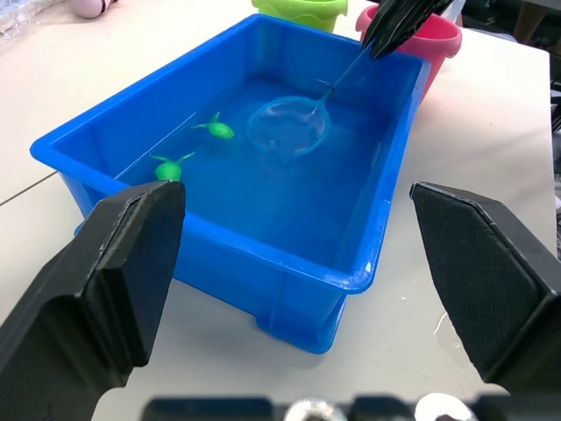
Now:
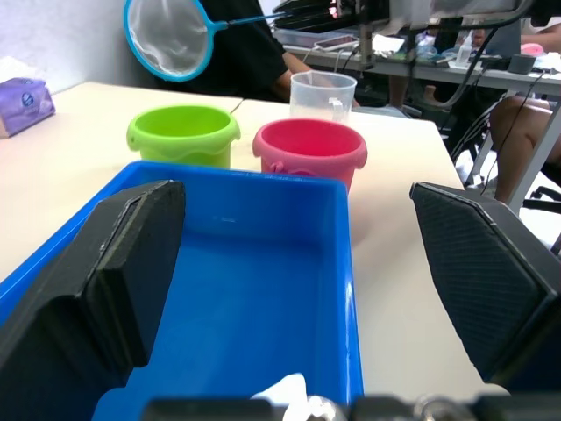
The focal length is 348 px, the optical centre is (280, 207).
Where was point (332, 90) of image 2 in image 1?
out of view
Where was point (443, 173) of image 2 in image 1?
[536, 99]
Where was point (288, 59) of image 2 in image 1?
out of view
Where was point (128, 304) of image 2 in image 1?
on the gripper
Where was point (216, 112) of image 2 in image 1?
out of view
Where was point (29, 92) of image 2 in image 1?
out of view
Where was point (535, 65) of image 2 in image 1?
out of view
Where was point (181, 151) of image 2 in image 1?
[294, 12]
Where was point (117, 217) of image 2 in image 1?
on the gripper
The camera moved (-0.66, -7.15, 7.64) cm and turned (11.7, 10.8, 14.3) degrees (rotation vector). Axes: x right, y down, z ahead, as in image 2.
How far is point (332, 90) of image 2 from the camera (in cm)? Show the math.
Same point in image 1: out of view, so can't triangulate
Depth ≈ 46.2 cm
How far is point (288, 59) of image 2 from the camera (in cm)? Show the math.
Same point in image 1: out of view, so can't triangulate
Depth ≈ 102.0 cm
